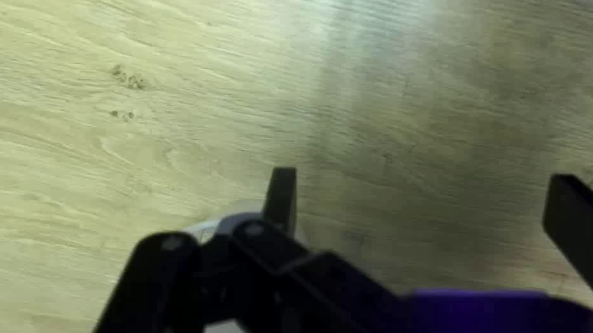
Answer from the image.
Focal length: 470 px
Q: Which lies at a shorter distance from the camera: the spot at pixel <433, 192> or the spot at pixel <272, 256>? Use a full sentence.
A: Checking the spot at pixel <433, 192> against the spot at pixel <272, 256>, the one with less depth is the spot at pixel <272, 256>.
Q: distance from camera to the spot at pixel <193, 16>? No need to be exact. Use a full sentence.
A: By my estimate, the spot at pixel <193, 16> is 32 cm from the camera.
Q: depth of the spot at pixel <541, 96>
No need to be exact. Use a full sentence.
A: The scene depth at the spot at pixel <541, 96> is 31 cm.
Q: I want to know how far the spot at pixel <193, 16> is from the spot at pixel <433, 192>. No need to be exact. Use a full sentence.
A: The actual distance between the spot at pixel <193, 16> and the spot at pixel <433, 192> is close to 21 cm.
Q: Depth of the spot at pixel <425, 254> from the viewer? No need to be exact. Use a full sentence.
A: The spot at pixel <425, 254> is at a depth of 35 cm.
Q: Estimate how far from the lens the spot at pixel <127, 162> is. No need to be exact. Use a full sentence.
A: The picture puts the spot at pixel <127, 162> at a depth of 35 cm.
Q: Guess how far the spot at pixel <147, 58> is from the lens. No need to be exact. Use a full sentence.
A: The z-distance from the camera to the spot at pixel <147, 58> is 33 cm.
